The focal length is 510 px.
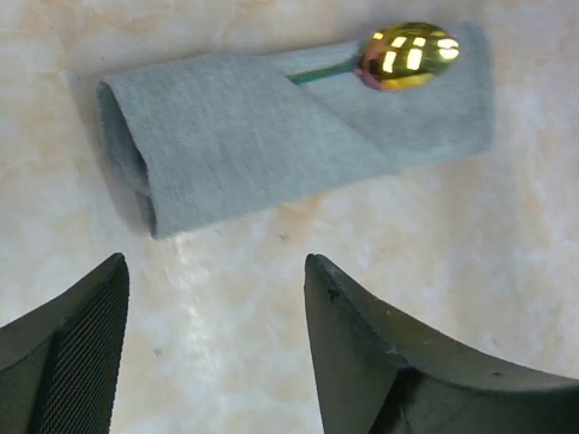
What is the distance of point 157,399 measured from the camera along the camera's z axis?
0.896 ft

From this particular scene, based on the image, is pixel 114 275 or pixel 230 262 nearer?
pixel 114 275

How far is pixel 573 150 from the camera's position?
0.487 metres

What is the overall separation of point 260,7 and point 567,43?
0.313 meters

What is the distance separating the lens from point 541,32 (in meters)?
0.452

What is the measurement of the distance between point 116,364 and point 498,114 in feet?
1.253

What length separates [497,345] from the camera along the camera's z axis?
0.439 metres

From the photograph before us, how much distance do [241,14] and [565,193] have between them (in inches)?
13.45

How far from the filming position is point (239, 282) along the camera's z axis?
298 mm

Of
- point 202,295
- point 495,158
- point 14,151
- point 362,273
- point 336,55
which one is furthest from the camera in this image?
point 495,158

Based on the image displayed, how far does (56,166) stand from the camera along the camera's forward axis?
0.236m

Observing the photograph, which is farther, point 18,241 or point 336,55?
point 336,55

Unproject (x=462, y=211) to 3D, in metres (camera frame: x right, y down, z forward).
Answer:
(0.128, -0.004, 0.407)

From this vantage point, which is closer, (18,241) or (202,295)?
(18,241)

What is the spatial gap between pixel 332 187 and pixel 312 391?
0.430 feet

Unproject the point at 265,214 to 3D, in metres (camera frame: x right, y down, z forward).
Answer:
(-0.015, -0.002, 0.306)

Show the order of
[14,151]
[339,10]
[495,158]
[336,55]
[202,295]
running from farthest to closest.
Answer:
1. [495,158]
2. [339,10]
3. [336,55]
4. [202,295]
5. [14,151]

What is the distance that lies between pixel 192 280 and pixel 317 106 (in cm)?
11.9

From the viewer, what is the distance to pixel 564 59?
0.473 metres

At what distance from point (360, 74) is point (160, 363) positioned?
209 mm

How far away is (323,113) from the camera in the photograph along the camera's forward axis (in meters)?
0.288

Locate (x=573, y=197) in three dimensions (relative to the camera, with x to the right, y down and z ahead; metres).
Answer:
(0.248, -0.018, 0.490)

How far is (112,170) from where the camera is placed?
0.826 ft
